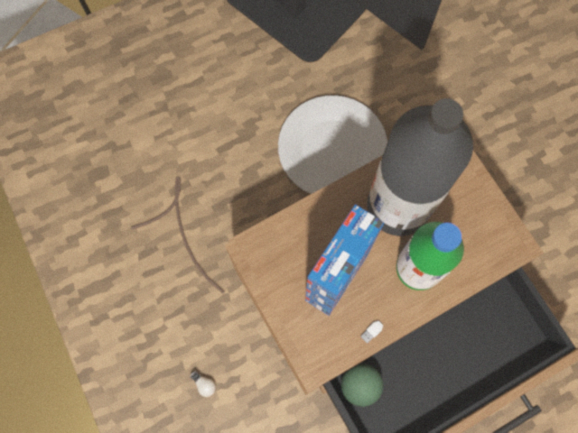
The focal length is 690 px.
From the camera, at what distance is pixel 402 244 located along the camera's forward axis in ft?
3.06

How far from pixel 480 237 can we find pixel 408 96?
13.97 inches

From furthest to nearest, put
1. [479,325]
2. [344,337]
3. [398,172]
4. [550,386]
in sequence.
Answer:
1. [550,386]
2. [479,325]
3. [344,337]
4. [398,172]

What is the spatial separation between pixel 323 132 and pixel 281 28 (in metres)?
0.21

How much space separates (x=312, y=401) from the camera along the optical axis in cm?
106.1

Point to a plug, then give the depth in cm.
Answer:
[372,331], 89.6 cm

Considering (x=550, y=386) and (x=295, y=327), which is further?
(x=550, y=386)

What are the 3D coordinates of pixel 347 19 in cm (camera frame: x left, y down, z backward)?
(-10.4, -35.1, -122.4)

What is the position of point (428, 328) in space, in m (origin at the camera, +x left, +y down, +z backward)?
(-0.200, 0.161, -0.986)

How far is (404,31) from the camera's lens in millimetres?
1064

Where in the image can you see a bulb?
(203, 384)

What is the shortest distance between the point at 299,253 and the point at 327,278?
0.19m

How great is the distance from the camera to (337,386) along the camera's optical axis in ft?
3.17

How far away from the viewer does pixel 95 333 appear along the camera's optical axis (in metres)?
1.09

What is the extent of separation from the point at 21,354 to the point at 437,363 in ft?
4.04

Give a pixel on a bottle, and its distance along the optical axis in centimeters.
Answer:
[420, 166], 70.0 centimeters

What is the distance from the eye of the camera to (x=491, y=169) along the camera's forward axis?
3.802 ft

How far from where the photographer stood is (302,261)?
92.9 cm

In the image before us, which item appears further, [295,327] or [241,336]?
[241,336]

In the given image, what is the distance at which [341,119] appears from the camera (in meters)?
1.18
